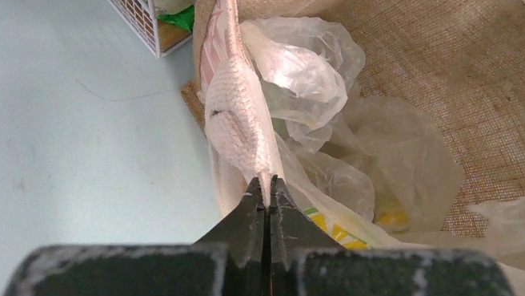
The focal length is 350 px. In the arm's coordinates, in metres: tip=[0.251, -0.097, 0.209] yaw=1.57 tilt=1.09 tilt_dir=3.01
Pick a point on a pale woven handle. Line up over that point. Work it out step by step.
Pale woven handle: pixel (239, 121)
Going straight down, the gripper lands at: (222, 200)
Error right in the picture ~ -0.016 m (as if seen from straight overhead; perspective puts the point's pixel right of the landing spot)
Error up in the picture ~ 0.023 m
Picture right, in the arm's axes = (cos(yaw), sin(yaw)) = (cos(1.57), sin(1.57)) = (0.001, 1.000)
Picture up, in the arm's axes = (-sin(yaw), cos(yaw)) = (-1.000, 0.001)
Move = error right * picture right + error up * picture up = -0.016 * (0.001, 1.000) + 0.023 * (-1.000, 0.001) = (-0.023, -0.016) m
New position = tip + move = (0.251, -0.097) + (-0.023, -0.016) = (0.228, -0.113) m
Length of the move = sqrt((-0.023)**2 + (-0.016)**2) = 0.028 m
Already lined up (within 0.02 m)? 0.028 >= 0.02, so no
